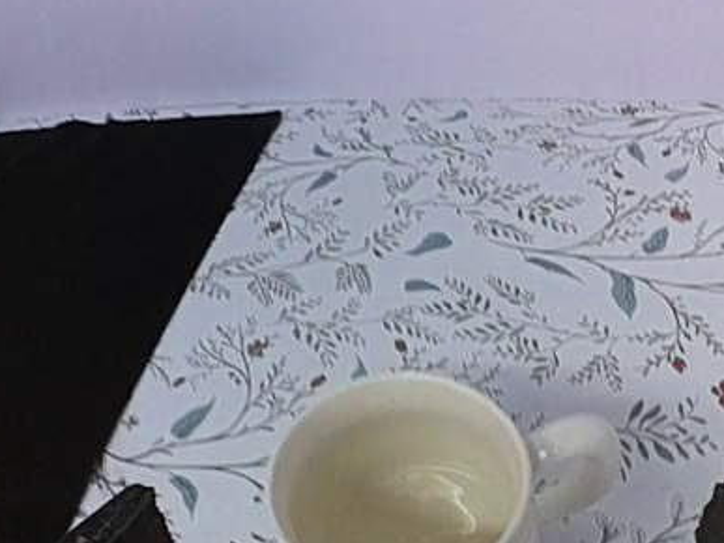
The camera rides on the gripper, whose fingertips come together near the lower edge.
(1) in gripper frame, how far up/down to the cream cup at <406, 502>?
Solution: down: 5.6 inches
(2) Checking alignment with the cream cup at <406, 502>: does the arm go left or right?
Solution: left
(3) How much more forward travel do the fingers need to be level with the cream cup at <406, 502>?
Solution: 4.5 inches
